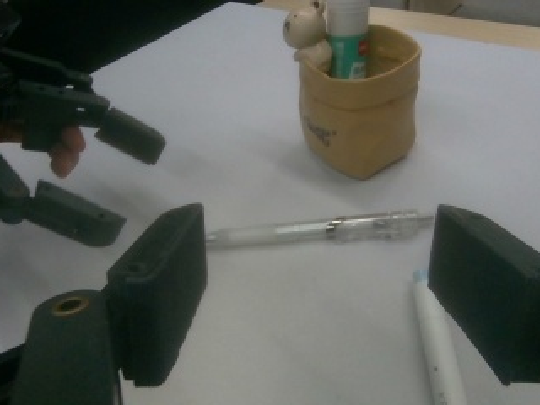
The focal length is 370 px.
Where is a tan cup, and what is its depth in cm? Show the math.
Pixel: (355, 112)
Opposite edges: (299, 98), (414, 104)
Span in pixels = √((414 − 299)² + (104 − 98)²) = 115 px
True span ≈ 7.4 cm
Depth = focal length × true span ÷ span in pixels = 370 × 7.4 ÷ 115 = 23.8 cm
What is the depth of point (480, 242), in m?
0.080
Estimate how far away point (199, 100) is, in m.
0.377
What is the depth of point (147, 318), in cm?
6.7
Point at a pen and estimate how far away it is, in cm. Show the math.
Pixel: (442, 367)
Opposite edges: (422, 341), (450, 335)
Span in pixels = √((450 − 422)² + (341 − 335)²) = 29 px
True span ≈ 1.3 cm
Depth = focal length × true span ÷ span in pixels = 370 × 1.3 ÷ 29 = 16.6 cm
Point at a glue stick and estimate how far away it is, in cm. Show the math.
Pixel: (348, 22)
Opposite edges: (329, 39), (367, 39)
Span in pixels = 367 − 329 = 38 px
True span ≈ 2.4 cm
Depth = focal length × true span ÷ span in pixels = 370 × 2.4 ÷ 38 = 23.4 cm
